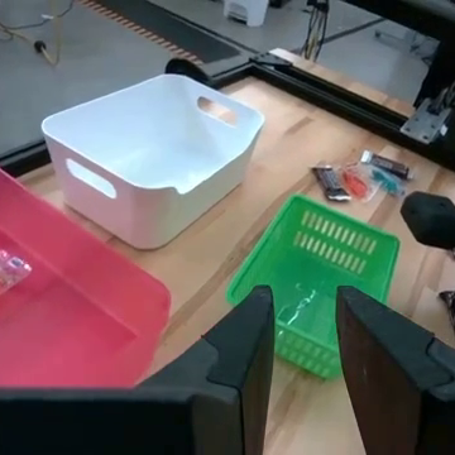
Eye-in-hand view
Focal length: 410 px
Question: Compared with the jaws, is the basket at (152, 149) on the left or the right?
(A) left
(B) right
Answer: (A)

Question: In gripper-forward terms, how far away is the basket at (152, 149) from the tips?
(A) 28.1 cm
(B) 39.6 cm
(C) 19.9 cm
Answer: (B)

